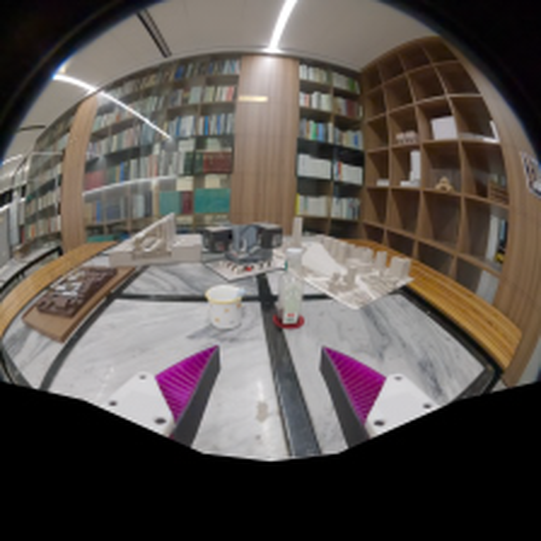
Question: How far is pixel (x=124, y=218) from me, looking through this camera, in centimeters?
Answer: 223.1 cm

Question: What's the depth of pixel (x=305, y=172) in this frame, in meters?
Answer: 2.352 m

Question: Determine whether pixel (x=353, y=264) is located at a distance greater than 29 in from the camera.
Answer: yes

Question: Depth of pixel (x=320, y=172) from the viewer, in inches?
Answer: 93.5 in

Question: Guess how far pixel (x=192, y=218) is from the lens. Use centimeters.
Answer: 244.5 cm

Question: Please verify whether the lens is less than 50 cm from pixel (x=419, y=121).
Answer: no

